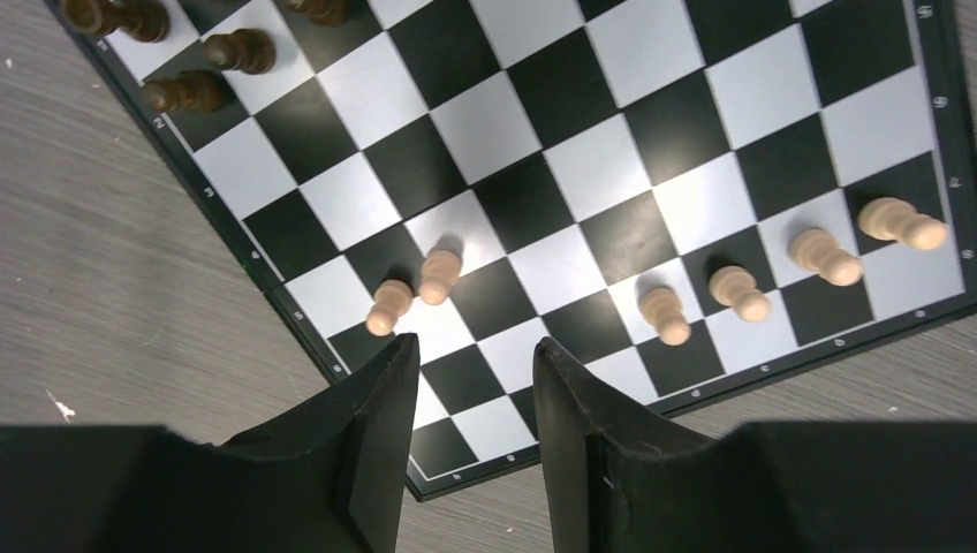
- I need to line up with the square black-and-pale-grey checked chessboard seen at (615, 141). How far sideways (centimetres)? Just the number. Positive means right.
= +5.3
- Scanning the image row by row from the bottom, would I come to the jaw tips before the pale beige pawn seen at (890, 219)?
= yes
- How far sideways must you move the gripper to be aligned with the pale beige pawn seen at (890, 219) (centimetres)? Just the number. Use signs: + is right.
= +15.0
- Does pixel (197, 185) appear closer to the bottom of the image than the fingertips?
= no
